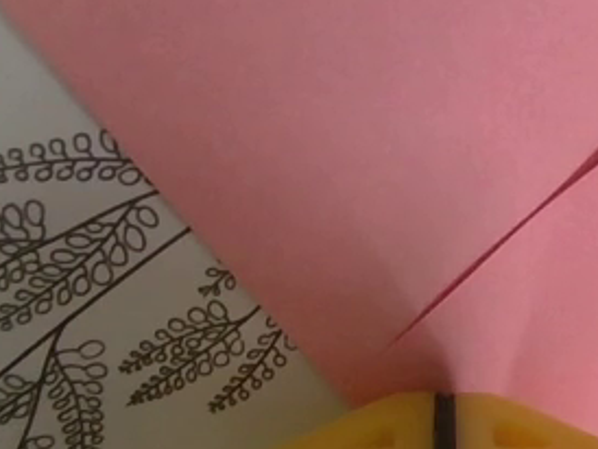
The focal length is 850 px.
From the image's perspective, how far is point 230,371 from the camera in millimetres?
92

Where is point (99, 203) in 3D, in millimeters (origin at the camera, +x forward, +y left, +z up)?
(85, 19, 2)

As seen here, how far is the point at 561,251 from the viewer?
0.09 meters

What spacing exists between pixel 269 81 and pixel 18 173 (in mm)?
24

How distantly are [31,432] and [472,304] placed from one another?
4.6 cm

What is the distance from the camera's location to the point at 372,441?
0.268 ft

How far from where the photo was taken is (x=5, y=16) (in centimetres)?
7.8

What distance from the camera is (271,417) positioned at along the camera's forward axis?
94 mm

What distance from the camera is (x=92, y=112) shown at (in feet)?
0.27

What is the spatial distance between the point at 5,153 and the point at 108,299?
1.7 cm

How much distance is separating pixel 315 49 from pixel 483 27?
0.057 feet

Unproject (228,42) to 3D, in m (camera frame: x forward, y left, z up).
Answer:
(0.081, 0.007, 0.017)

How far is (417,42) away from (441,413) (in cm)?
3.7

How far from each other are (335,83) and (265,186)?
0.01m

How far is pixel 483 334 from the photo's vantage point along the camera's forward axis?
9.4 centimetres

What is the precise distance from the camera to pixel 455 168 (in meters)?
0.09

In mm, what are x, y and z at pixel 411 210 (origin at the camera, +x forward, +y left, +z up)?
(89, -12, 1)

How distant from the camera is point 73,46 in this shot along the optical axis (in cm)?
8.0
